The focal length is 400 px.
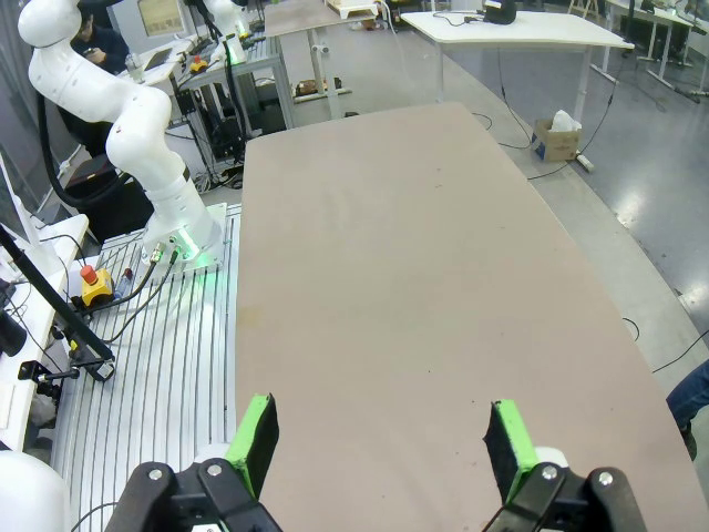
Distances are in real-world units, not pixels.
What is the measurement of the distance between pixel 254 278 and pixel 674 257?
2.15 meters

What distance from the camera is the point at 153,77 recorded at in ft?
6.54

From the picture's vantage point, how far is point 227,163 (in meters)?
2.60

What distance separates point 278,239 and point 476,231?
368 millimetres

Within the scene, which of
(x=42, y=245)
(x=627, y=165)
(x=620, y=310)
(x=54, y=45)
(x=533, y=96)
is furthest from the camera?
(x=533, y=96)

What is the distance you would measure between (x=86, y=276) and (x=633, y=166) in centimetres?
300.5

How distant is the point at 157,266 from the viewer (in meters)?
0.90

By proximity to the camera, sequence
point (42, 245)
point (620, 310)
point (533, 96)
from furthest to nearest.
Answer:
point (533, 96) > point (620, 310) > point (42, 245)

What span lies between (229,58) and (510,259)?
211.4 cm

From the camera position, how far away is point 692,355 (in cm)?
130.7

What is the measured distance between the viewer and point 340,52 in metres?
4.19

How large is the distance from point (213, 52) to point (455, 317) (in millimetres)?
2414

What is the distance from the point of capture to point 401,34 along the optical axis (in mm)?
4476

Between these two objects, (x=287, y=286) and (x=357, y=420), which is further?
(x=287, y=286)

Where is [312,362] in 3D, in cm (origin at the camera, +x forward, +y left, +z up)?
(56.4, 5.8, -11.5)

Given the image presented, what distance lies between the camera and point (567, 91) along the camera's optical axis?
9.451 ft

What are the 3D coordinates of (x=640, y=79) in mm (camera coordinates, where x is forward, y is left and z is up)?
(3141, -3200, 2270)

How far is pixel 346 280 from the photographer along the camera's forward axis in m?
0.65

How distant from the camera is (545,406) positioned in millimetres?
464

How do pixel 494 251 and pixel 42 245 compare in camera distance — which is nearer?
pixel 494 251

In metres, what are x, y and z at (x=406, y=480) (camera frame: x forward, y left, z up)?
(0.437, -0.064, -0.238)

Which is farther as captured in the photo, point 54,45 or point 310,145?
point 310,145

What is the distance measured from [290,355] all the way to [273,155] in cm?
57.2
